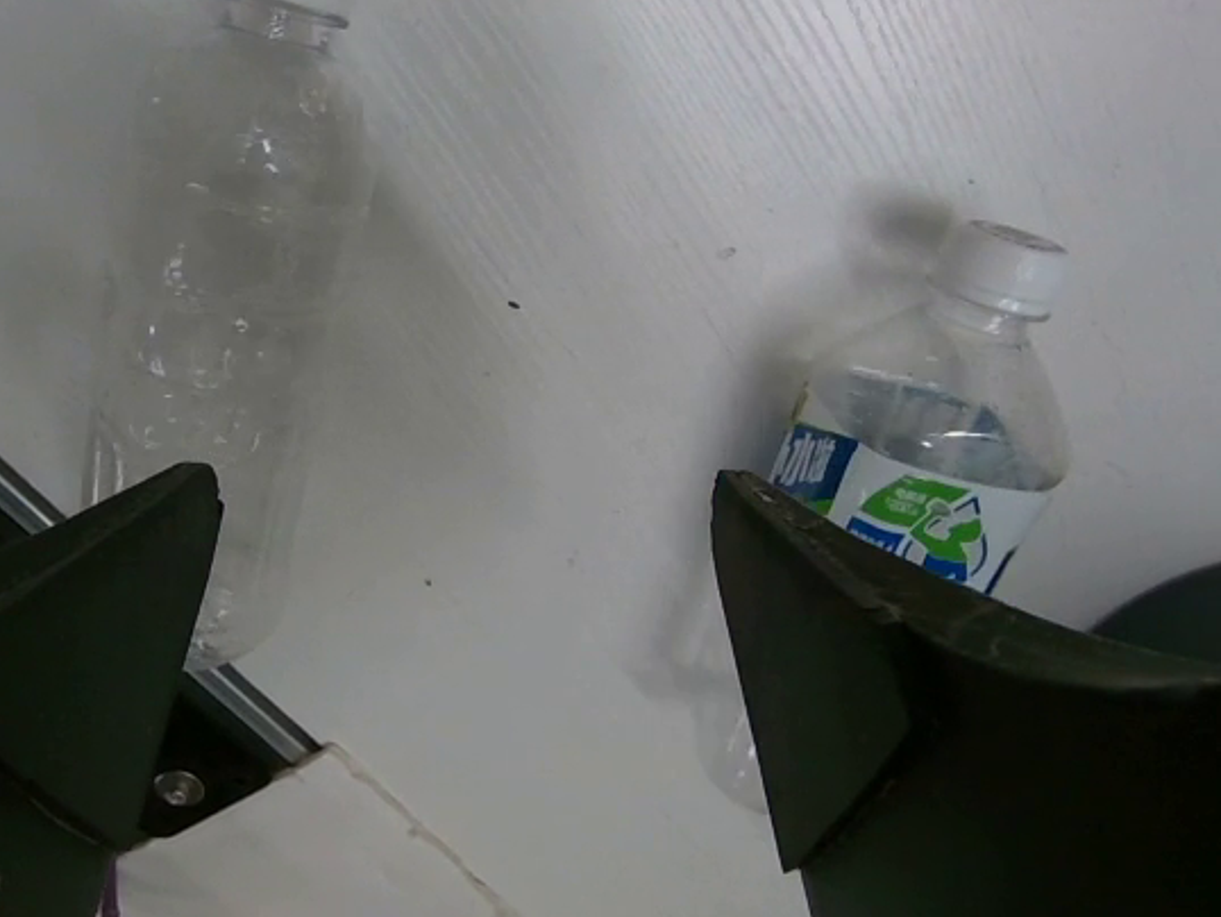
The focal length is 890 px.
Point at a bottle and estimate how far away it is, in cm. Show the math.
Location: (253, 184)
Endpoints: (113, 261), (337, 298)
Span in the image = sqrt((337 - 113)^2 + (298 - 261)^2) = 227 px
Physical span ≈ 6.9 cm
Distance = focal length * physical span / span in the image = 890 * 6.9 / 227 = 27.1 cm
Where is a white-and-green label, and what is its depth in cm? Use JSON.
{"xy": [958, 527], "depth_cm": 23.9}
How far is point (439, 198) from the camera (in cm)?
26.3
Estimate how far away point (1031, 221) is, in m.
0.267
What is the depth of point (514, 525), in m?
0.316
